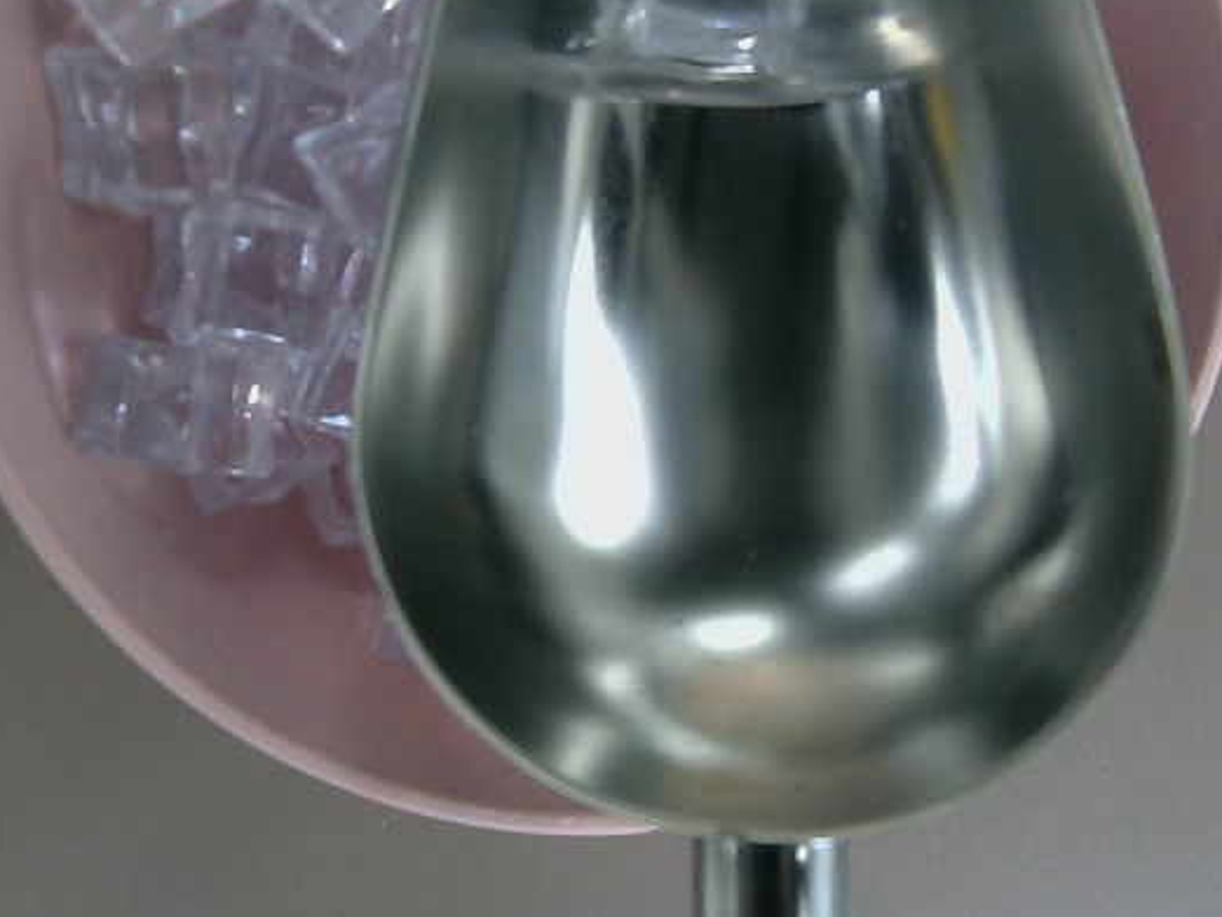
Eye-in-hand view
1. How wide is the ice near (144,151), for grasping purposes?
2.6 cm
